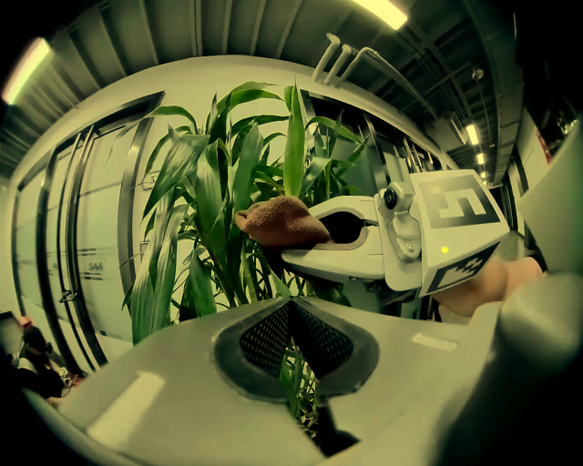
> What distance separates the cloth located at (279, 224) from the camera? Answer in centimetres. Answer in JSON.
{"value_cm": 10.9}
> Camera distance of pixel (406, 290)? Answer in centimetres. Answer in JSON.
{"value_cm": 8.1}
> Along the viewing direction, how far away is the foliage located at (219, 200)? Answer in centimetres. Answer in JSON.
{"value_cm": 14.3}
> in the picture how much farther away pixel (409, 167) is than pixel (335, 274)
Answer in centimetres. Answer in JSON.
{"value_cm": 116.6}
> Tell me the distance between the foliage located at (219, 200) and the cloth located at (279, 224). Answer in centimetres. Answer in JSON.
{"value_cm": 8.4}
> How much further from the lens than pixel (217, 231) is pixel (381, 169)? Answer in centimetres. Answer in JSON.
{"value_cm": 85.8}
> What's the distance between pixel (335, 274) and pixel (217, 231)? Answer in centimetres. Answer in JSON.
{"value_cm": 13.0}
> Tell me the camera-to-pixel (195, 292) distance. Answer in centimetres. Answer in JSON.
{"value_cm": 15.6}
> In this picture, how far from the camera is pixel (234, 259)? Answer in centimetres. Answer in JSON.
{"value_cm": 16.2}
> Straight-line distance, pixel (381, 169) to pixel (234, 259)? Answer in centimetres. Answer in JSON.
{"value_cm": 131.5}
